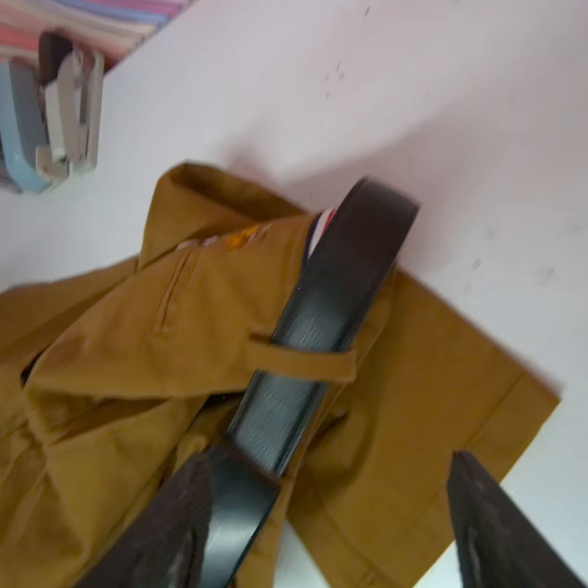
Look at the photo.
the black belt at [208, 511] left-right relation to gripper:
left
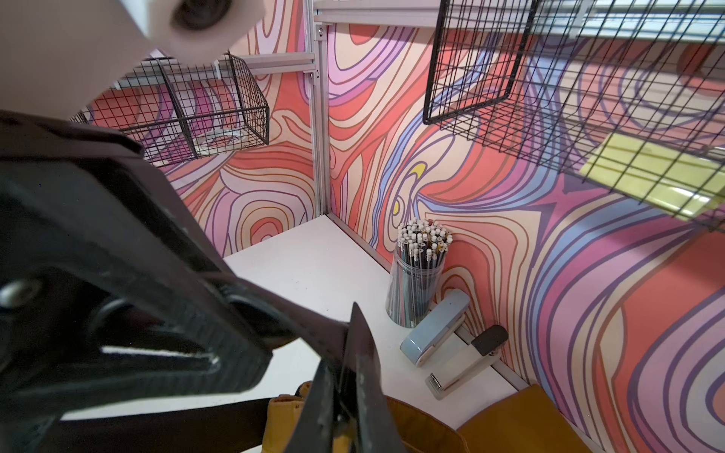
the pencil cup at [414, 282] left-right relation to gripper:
right
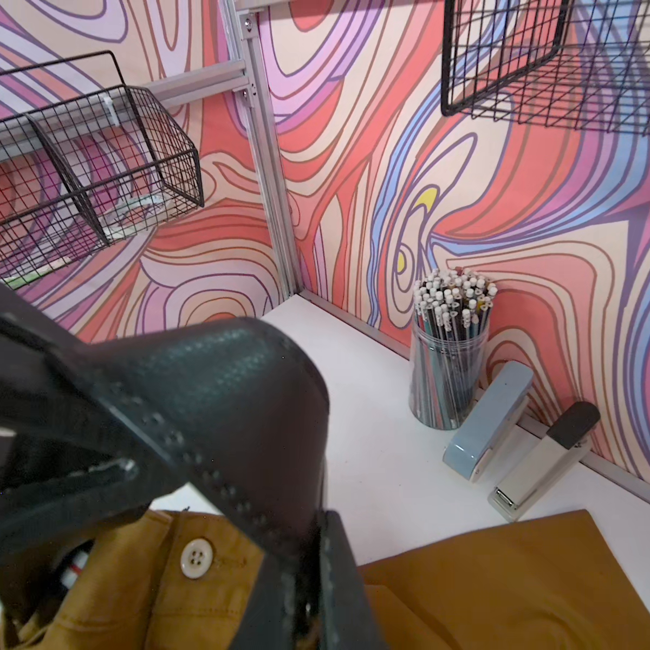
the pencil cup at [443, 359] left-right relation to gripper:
right
